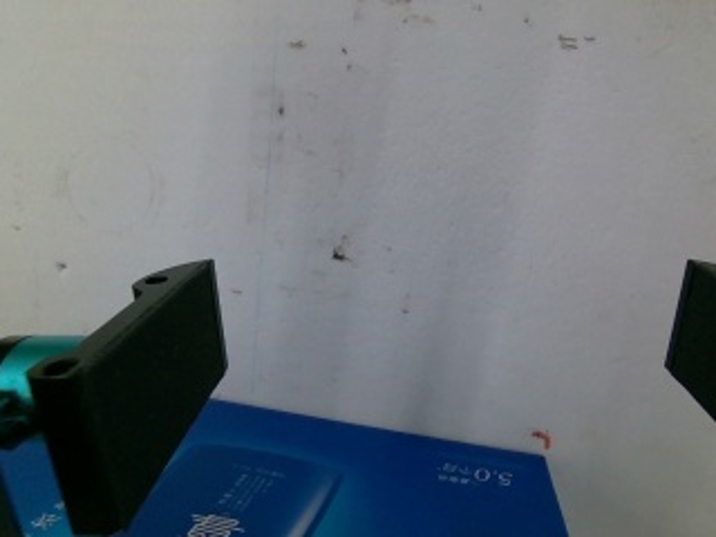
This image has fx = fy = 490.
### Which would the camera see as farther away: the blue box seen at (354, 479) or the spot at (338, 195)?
the spot at (338, 195)

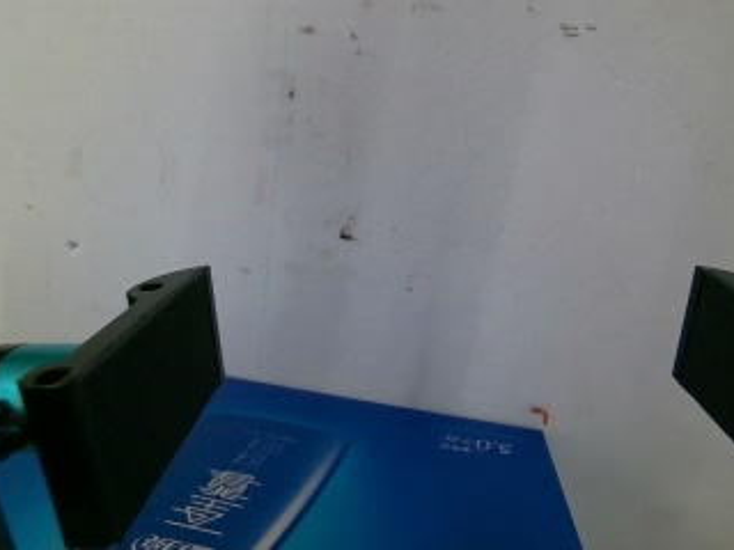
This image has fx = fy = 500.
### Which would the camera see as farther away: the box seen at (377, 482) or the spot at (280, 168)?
the spot at (280, 168)

